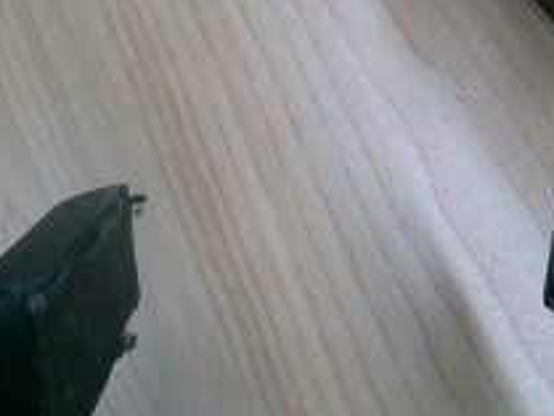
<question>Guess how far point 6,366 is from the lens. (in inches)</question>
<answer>2.7 inches or so.</answer>
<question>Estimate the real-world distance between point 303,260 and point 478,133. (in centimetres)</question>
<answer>They're about 5.9 centimetres apart.</answer>
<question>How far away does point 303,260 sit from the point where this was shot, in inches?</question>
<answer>Estimated at 6.1 inches.</answer>
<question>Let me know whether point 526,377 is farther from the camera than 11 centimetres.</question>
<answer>Yes.</answer>
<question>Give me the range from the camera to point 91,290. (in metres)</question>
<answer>The depth is 0.081 metres.</answer>
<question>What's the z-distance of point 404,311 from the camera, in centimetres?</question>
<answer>Close to 14.7 centimetres.</answer>
